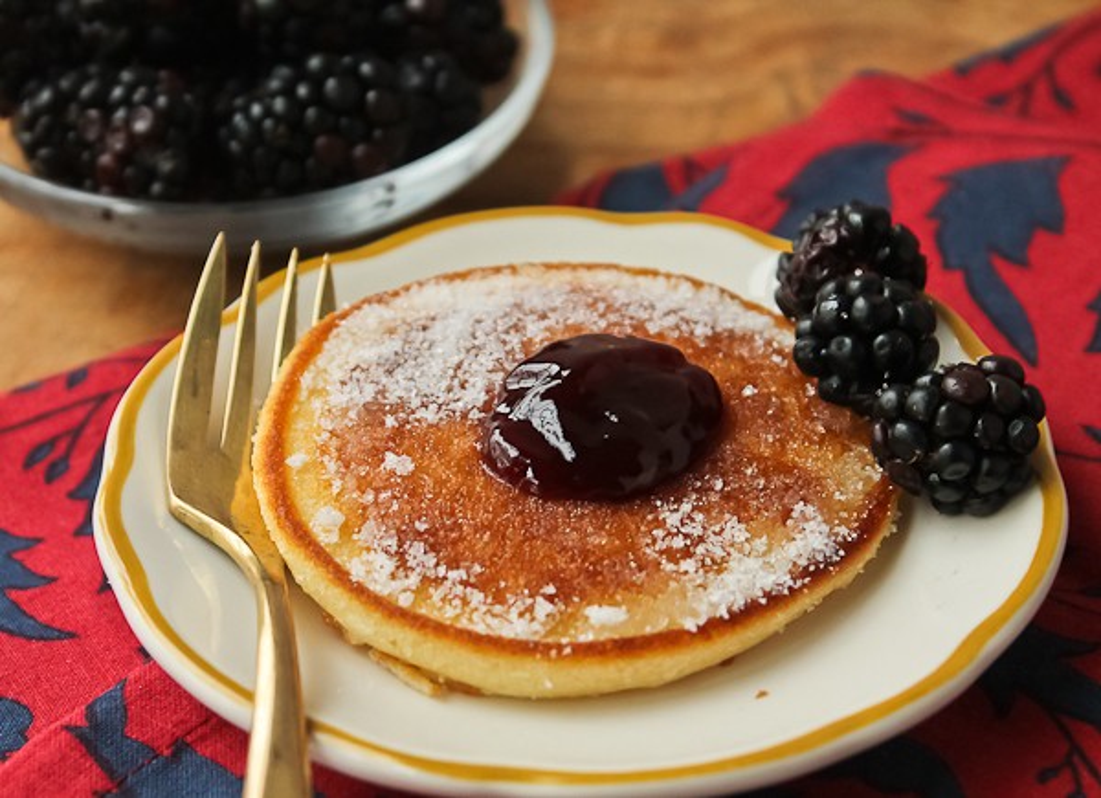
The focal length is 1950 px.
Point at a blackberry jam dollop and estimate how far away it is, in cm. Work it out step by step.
Position in the image: (600, 419)
Edge pixels: (483, 439), (722, 397)
Apparent size = sqrt((722 - 483)^2 + (439 - 397)^2) = 243 px
Physical size ≈ 3.7 cm
Distance = focal length * physical size / apparent size = 1950 * 3.7 / 243 = 29.7 cm
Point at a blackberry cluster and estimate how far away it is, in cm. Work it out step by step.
Position in the image: (898, 364)
Edge pixels: (806, 224), (1008, 499)
Apparent size = sqrt((1008 - 806)^2 + (499 - 224)^2) = 341 px
Physical size ≈ 5.4 cm
Distance = focal length * physical size / apparent size = 1950 * 5.4 / 341 = 30.9 cm
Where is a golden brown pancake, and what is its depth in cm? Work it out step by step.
Position in the image: (523, 551)
Edge pixels: (254, 457), (892, 518)
Apparent size = sqrt((892 - 254)^2 + (518 - 457)^2) = 641 px
Physical size ≈ 9.7 cm
Distance = focal length * physical size / apparent size = 1950 * 9.7 / 641 = 29.5 cm
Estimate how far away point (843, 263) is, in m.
0.332
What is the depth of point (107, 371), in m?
0.369
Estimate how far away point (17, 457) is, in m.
0.349
